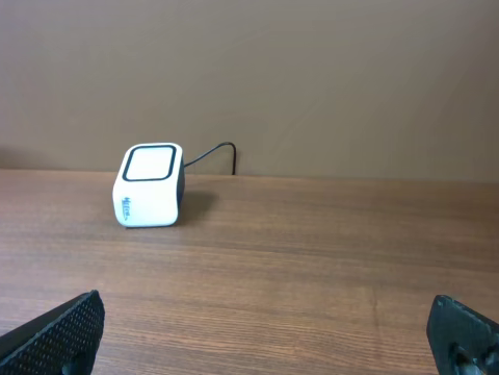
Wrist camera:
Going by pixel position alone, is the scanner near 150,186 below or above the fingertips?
above

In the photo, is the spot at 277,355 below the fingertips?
yes

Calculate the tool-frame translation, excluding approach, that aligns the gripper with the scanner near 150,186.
left by 16.2 centimeters; down by 12.2 centimeters

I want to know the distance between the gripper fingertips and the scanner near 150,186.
40.4 centimeters

